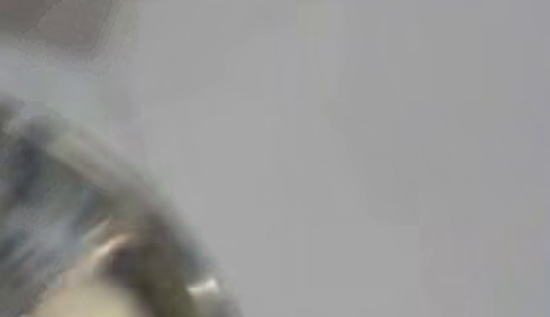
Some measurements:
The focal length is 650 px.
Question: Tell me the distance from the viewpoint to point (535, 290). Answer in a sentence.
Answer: By my estimate, point (535, 290) is 451 mm from the camera.

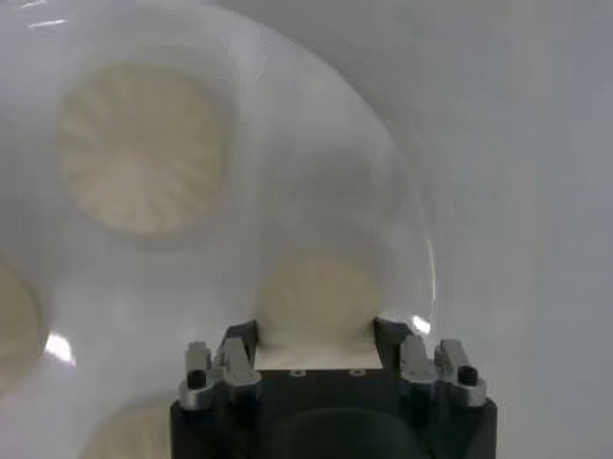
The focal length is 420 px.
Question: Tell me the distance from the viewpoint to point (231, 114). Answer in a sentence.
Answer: By my estimate, point (231, 114) is 221 mm from the camera.

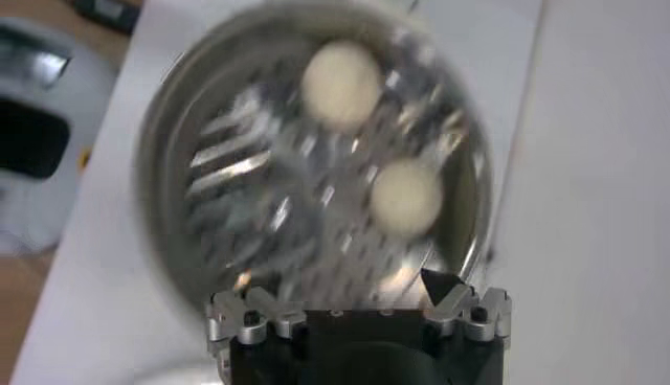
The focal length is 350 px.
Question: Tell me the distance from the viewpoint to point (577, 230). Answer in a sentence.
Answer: By my estimate, point (577, 230) is 601 mm from the camera.

